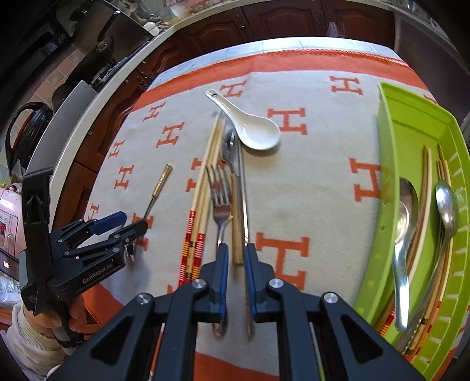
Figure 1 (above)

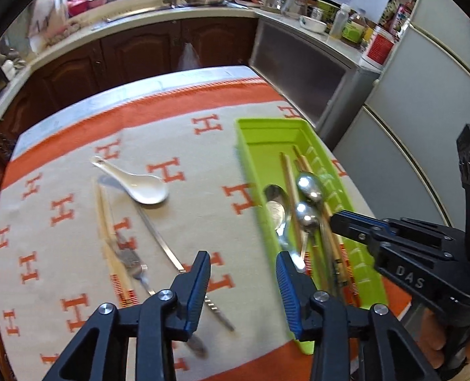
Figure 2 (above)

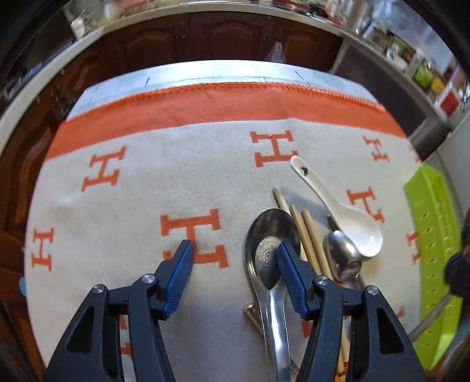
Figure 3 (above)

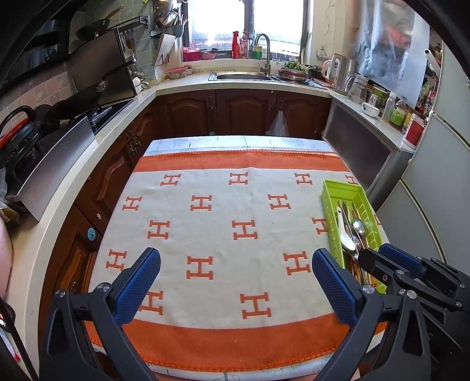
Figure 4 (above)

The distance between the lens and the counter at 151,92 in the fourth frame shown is 787 millimetres.
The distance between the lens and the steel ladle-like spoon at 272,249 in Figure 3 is 118 millimetres.
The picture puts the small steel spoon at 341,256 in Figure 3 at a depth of 125 millimetres.
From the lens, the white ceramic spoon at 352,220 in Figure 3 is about 137 millimetres away.
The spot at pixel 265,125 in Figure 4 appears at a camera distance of 1080 millimetres.
